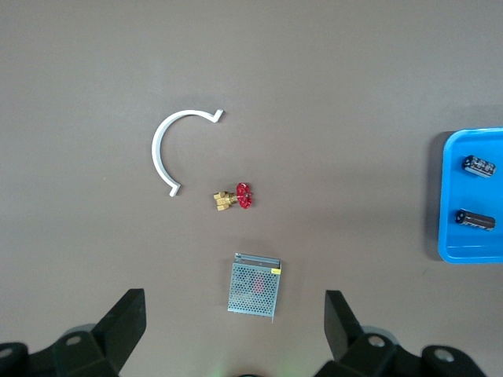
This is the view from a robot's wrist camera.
Prompt: How much approach distance remains between the fingertips and the red handwheel at (244, 192)? Give it in centimetres.
Response: Around 43.1 cm.

Prompt: Is the gripper's aim off the red handwheel at (244, 192) by no more than 4 cm? Answer yes or no.
Response: Yes.

